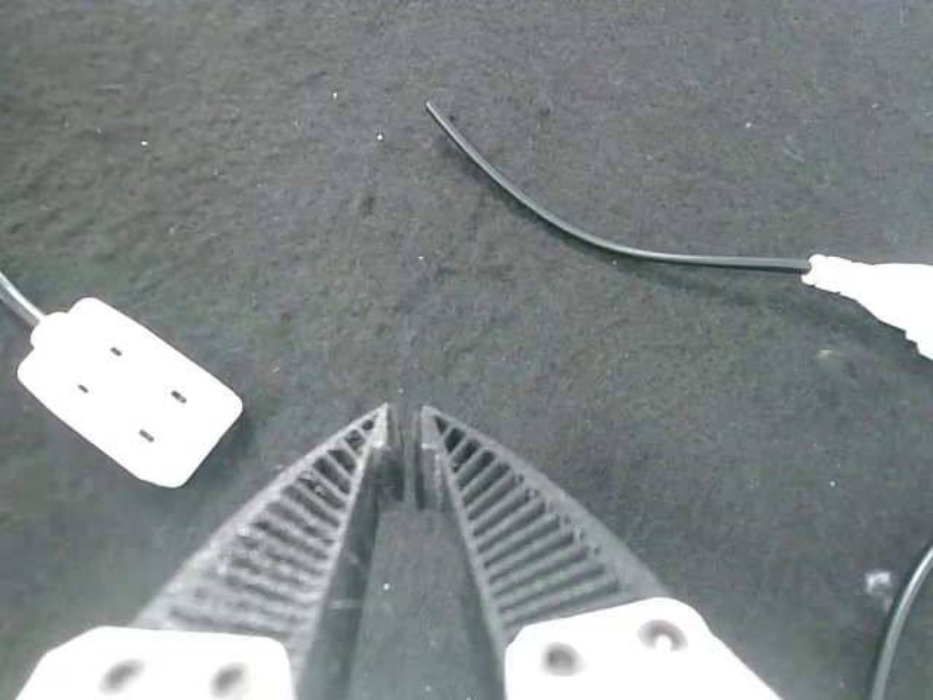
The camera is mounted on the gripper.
**Question:** Before I go further, how long is the white rectangular outlet block? Round it.
**Answer:** Estimated 2 in.

**Question:** What's the camera depth reading for the white rectangular outlet block? Round it.
**Answer:** It's 6 in away.

